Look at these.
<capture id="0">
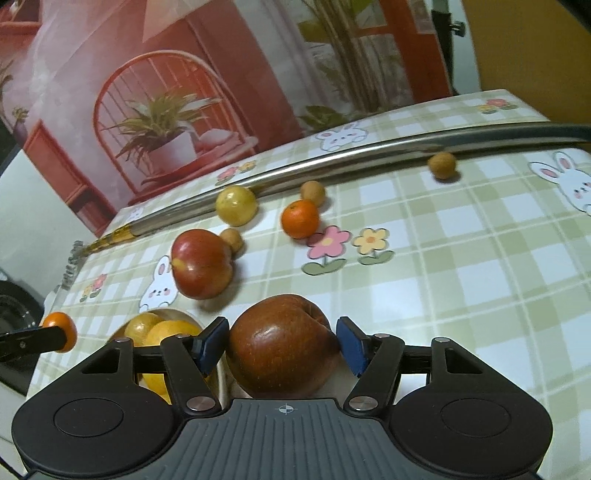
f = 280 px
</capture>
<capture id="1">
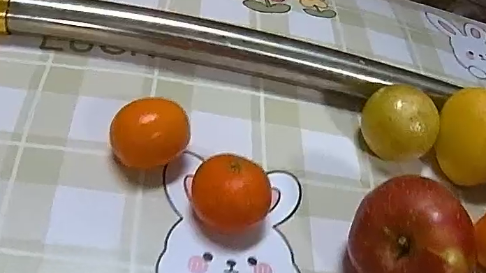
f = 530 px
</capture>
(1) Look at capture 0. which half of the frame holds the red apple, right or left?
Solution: left
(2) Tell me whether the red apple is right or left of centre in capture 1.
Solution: right
